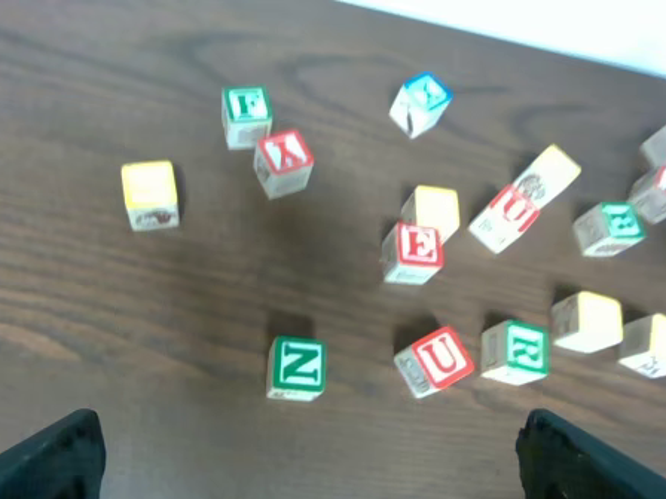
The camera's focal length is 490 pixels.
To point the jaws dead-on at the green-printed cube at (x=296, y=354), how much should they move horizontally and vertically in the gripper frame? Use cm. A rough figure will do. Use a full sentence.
Aligning the claw with the green-printed cube at (x=296, y=354) in the gripper's frame takes 1 cm to the left and 9 cm down.

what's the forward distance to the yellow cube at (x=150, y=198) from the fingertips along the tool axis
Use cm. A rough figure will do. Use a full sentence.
For the fingertips to be even with the yellow cube at (x=150, y=198), the arm must advance 21 cm.

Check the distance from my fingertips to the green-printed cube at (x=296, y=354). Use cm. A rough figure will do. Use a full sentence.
The straight-line distance between the gripper tips and the green-printed cube at (x=296, y=354) is 17 cm.

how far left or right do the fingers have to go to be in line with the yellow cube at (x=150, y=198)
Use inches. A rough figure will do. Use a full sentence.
Centering the tool tip on the yellow cube at (x=150, y=198) calls for a sideways translation of 4 in to the left.

